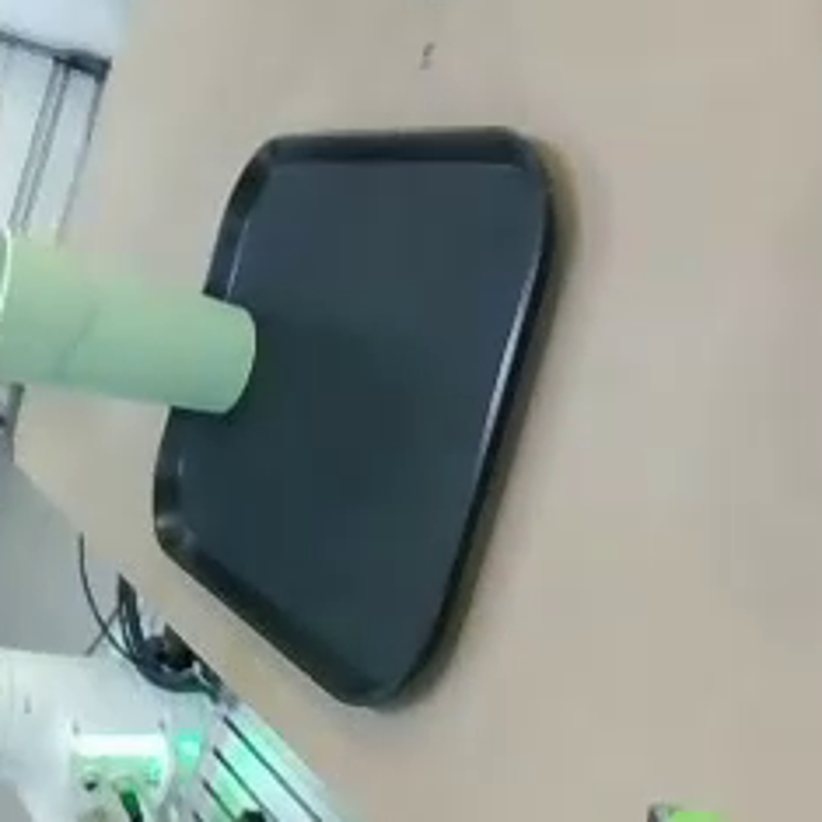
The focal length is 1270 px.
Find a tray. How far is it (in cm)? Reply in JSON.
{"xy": [383, 257], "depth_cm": 62.7}
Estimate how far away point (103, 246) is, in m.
1.057
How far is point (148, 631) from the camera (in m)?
1.091
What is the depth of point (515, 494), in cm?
50.3
